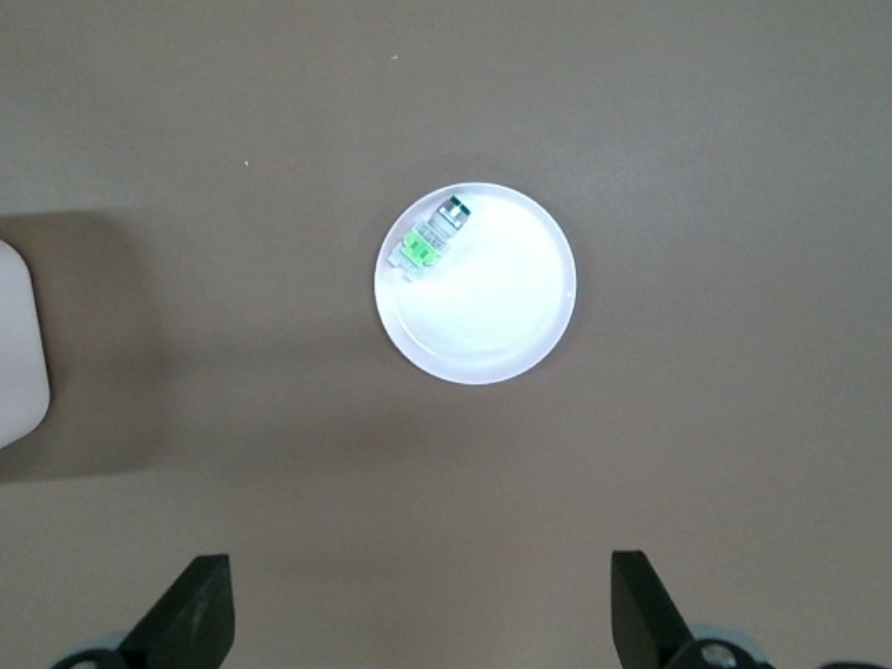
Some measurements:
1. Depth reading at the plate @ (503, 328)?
60.5 centimeters
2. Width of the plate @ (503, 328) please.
18.7 centimeters
